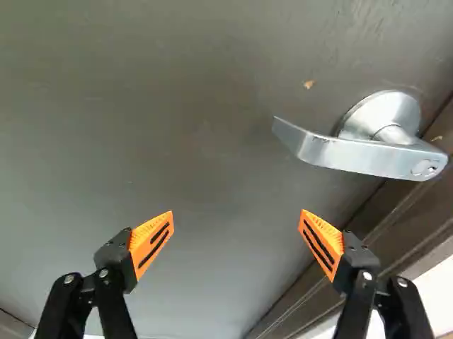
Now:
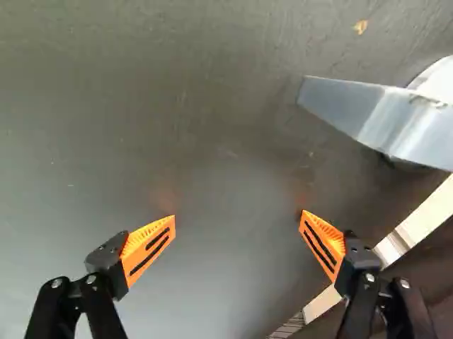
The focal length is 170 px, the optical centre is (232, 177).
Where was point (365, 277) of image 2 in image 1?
on the gripper
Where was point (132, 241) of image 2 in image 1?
moved
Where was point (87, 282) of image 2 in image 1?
on the gripper
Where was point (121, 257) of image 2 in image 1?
moved
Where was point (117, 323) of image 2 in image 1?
on the gripper
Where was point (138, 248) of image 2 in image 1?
moved
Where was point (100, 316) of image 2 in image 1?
on the gripper
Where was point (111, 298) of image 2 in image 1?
on the gripper
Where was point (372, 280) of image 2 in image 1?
on the gripper
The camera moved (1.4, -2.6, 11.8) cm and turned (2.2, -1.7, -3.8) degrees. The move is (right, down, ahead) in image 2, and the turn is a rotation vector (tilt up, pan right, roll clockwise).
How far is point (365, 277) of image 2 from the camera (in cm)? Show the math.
In image 1: it moves with the camera, so can't triangulate
Estimated depth ≈ 10.2 cm
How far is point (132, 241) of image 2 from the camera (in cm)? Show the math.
In image 1: it moved, so can't triangulate
Estimated depth ≈ 12.8 cm
